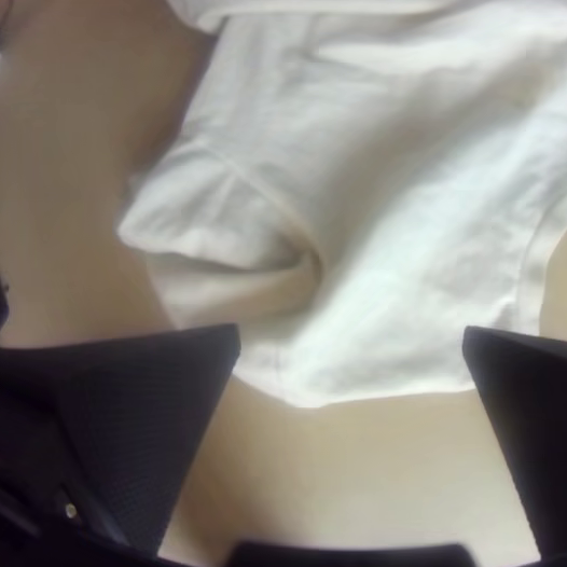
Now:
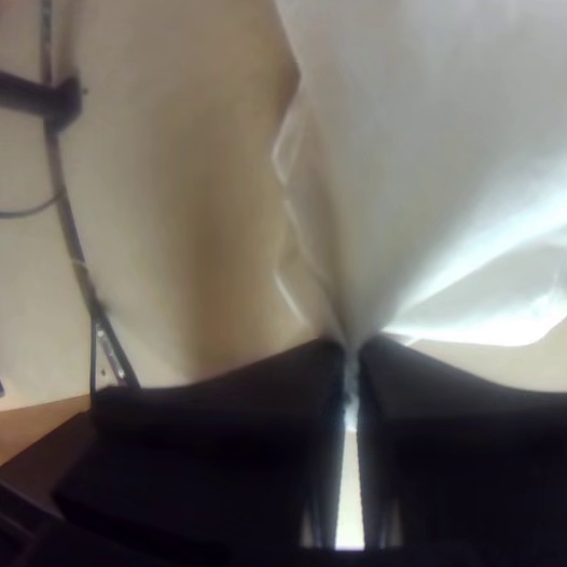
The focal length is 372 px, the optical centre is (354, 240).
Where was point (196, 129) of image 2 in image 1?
[114, 312]
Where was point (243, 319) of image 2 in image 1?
[228, 499]
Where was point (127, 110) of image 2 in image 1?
[47, 302]
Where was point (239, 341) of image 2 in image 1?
[234, 520]
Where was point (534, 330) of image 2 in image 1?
hidden
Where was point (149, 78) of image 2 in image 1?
[57, 263]
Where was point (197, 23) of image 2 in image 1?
[87, 192]
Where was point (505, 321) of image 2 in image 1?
hidden
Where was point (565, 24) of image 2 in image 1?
[464, 59]
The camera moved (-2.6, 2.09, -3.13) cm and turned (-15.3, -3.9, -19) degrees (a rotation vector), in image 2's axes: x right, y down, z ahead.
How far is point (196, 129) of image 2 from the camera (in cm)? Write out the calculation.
Same point in image 1: (114, 312)
Lens distortion: too large to triangulate
Depth by eye ≈ 24.2 cm
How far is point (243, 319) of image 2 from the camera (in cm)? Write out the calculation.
Same point in image 1: (228, 499)
Lens distortion: too large to triangulate
Depth by eye ≈ 24.8 cm
